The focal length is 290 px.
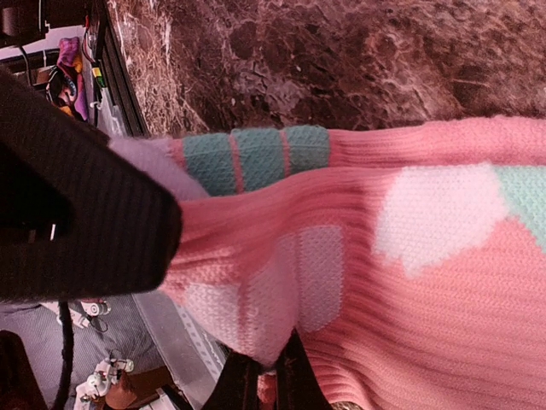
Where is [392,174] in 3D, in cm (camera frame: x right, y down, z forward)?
(3.1, -0.7, 6.6)

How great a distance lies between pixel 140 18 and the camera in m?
0.179

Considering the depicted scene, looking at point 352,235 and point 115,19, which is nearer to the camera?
point 352,235

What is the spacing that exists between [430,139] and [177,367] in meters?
0.530

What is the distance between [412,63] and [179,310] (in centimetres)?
29.0

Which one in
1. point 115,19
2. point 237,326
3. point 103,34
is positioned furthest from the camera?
point 103,34

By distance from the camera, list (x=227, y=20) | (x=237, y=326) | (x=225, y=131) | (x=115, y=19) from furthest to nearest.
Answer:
(x=115, y=19), (x=225, y=131), (x=227, y=20), (x=237, y=326)

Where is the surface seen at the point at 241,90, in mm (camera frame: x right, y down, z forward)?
(-9, -46, 112)

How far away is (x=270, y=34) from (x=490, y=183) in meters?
0.083

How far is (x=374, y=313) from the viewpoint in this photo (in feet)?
0.249

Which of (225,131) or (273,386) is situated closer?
(273,386)

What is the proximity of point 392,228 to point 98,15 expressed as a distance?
0.375 m

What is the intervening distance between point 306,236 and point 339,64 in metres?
0.049

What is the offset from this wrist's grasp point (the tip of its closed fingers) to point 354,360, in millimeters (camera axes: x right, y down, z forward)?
(28, -2, -12)

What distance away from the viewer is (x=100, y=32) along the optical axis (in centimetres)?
26.9

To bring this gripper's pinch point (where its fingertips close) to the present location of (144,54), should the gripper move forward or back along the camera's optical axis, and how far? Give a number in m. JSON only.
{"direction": "forward", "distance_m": 0.092}

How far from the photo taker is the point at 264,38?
9.4 cm

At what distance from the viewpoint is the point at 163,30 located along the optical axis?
15.3 centimetres

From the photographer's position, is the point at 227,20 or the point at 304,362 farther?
the point at 227,20

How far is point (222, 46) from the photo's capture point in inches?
4.48

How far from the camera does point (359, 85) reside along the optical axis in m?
0.073

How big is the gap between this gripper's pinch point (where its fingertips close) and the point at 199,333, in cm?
17.8

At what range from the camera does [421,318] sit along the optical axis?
0.214 feet

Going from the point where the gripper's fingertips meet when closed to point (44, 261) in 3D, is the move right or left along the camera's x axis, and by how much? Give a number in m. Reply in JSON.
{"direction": "left", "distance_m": 0.038}

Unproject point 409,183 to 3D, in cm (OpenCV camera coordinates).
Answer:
(3.4, -0.5, 6.3)

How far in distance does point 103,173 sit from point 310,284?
2.26 inches

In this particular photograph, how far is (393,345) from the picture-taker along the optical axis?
0.073 metres
